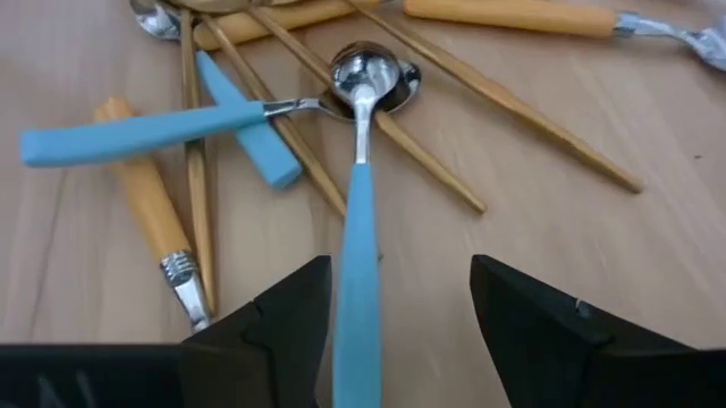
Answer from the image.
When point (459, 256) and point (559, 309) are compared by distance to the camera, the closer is point (559, 309).
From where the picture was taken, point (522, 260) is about 13.0 cm away.
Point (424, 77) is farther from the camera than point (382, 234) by 2.7 cm.
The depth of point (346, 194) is 14.7 cm.
